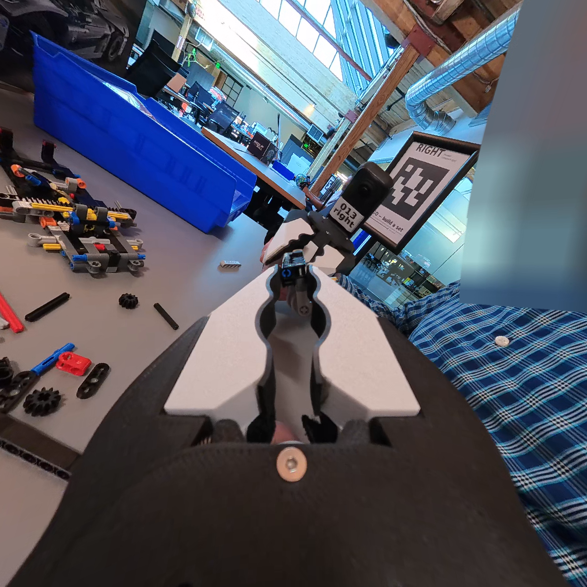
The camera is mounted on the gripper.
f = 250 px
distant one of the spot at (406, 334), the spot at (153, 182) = spot at (406, 334)
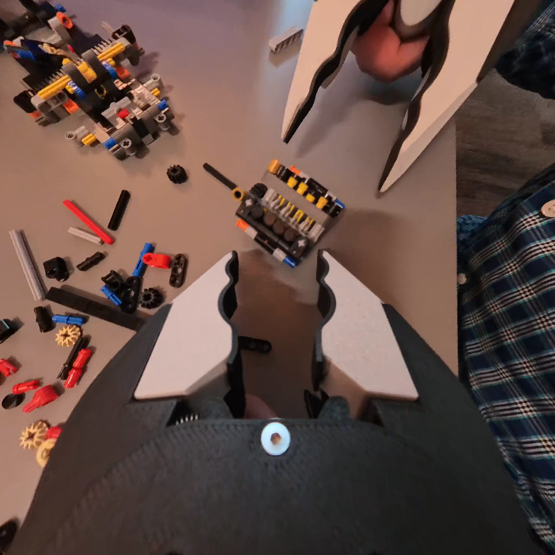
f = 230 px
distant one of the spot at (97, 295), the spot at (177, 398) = spot at (97, 295)
